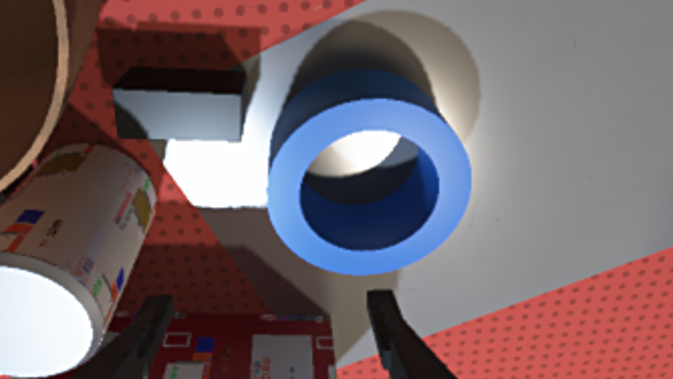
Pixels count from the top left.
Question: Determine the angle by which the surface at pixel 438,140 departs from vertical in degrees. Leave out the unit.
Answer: 90

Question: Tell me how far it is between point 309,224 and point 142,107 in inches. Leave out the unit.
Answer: 4.3

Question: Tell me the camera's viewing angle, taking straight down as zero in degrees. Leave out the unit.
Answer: 32

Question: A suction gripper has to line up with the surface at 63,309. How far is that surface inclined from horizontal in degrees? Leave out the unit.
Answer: 0

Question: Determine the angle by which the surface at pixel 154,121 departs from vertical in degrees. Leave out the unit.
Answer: 90

